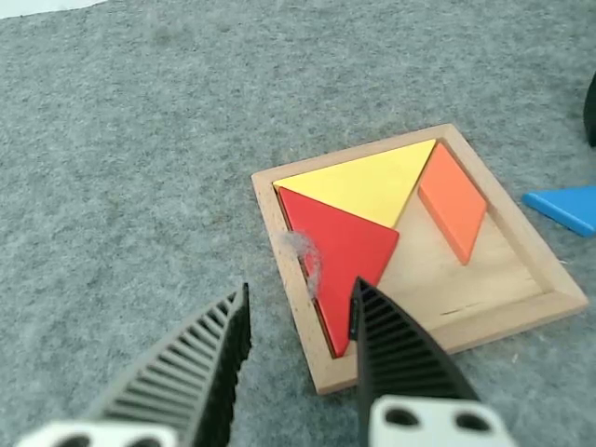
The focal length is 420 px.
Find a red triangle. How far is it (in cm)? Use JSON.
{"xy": [355, 247], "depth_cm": 20.2}
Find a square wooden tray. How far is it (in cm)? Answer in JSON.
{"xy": [514, 288], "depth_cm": 19.2}
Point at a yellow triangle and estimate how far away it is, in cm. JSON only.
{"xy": [371, 186], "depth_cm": 22.3}
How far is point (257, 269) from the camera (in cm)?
21.1
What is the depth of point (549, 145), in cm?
24.1
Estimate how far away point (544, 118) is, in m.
0.254
